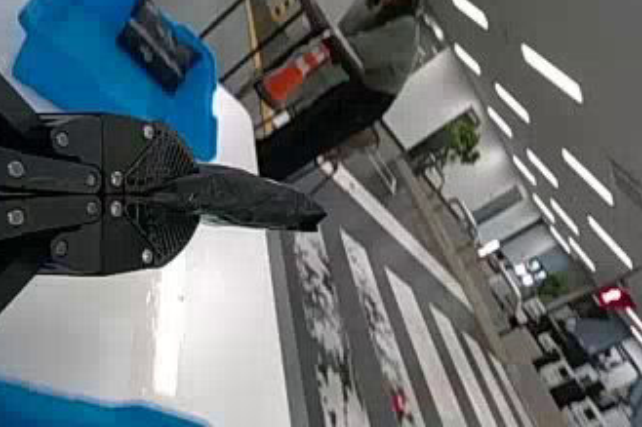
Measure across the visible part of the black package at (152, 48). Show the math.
Physical span ~ 7.1 cm
Edge pixels: (139, 62), (171, 30)
Apparent span = sqrt((171 - 139)**2 + (62 - 30)**2) = 45 px
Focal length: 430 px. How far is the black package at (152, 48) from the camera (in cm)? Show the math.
Depth = focal length * physical span / apparent span = 430 * 7.1 / 45 = 67.8 cm
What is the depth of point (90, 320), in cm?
34.5
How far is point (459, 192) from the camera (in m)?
7.554
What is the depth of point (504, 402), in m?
4.678
